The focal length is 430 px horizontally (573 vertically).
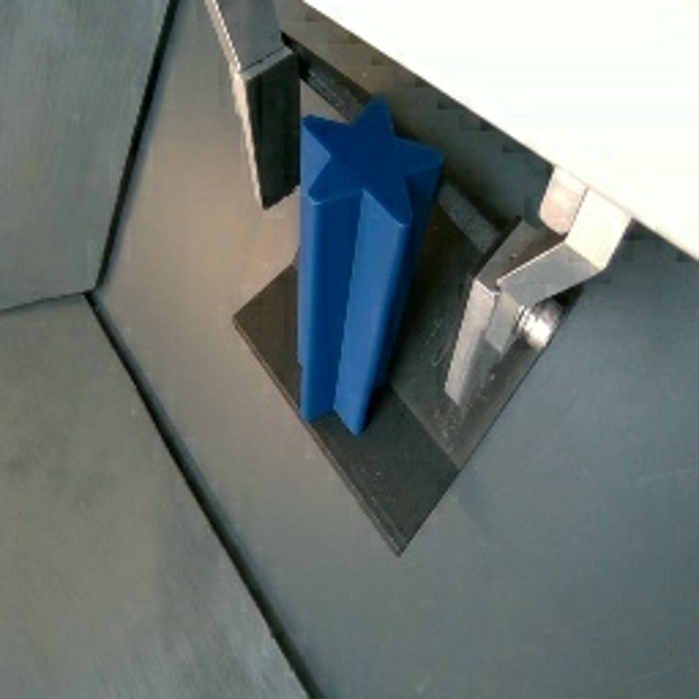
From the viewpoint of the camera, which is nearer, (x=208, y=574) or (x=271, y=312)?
(x=271, y=312)

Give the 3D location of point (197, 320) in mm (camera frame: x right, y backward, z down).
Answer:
(-98, -290, -15)

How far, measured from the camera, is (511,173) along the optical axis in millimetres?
177

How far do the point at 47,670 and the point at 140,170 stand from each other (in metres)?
0.254

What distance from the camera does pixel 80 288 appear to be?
34.5 centimetres

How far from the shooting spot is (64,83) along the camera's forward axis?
0.281m

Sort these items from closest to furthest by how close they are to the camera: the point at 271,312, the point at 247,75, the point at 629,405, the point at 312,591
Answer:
the point at 247,75, the point at 629,405, the point at 271,312, the point at 312,591

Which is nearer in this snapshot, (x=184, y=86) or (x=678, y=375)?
(x=678, y=375)

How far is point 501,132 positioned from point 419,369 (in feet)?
0.277

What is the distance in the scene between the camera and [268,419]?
0.263 meters

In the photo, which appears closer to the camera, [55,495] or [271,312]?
[271,312]

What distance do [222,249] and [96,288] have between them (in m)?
0.153

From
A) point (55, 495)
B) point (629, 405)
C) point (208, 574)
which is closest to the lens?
point (629, 405)

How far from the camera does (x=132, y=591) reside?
275mm

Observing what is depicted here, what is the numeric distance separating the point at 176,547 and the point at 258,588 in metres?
0.059

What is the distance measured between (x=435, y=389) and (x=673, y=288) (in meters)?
0.093

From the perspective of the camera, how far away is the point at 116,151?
302 mm

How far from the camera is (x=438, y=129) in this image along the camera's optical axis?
0.192 meters

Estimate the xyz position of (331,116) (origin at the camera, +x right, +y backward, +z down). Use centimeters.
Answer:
(-0.5, -21.9, -9.0)

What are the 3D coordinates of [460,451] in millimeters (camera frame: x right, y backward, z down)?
(54, -193, 35)

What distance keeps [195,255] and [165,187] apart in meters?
0.046

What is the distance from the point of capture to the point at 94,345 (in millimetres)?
341

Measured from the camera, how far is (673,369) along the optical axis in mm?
154
